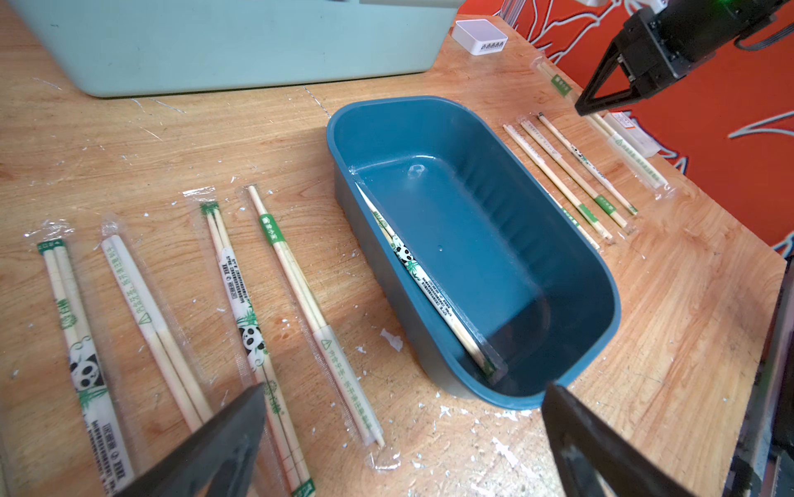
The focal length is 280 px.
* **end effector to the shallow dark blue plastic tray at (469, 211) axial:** 21.4 cm
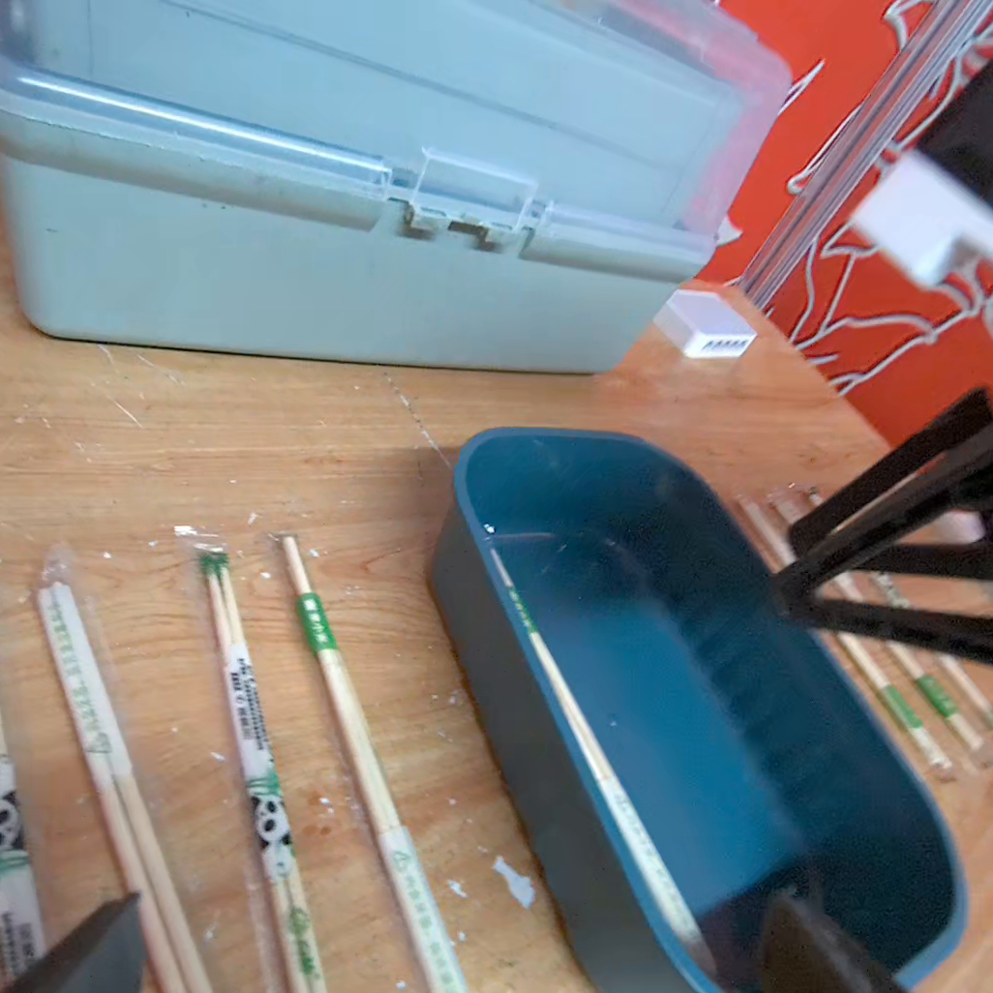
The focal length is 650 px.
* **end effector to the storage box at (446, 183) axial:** 30.2 cm
